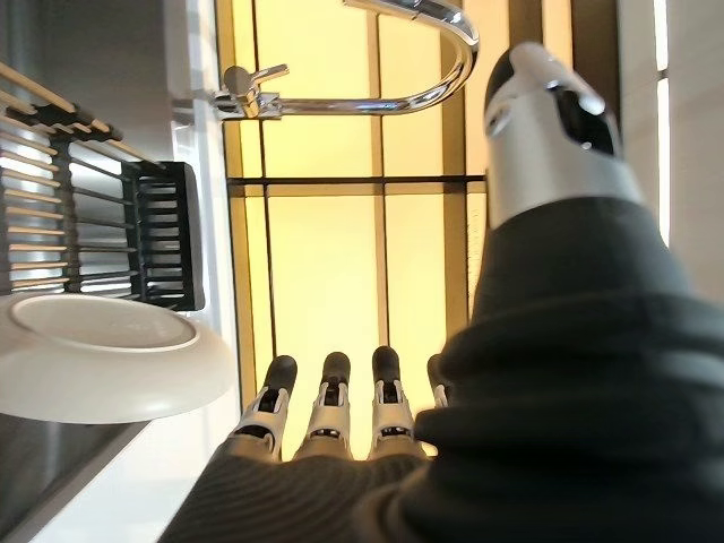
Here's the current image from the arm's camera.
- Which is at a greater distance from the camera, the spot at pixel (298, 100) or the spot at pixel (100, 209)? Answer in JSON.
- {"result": "spot at pixel (298, 100)"}
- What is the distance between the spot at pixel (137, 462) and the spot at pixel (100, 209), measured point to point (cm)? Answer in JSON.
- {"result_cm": 26.1}
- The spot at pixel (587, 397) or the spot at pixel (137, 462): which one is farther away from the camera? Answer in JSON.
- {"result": "spot at pixel (137, 462)"}
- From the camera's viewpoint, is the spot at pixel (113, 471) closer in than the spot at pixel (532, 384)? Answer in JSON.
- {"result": false}
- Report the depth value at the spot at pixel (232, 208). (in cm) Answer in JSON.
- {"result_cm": 61.3}
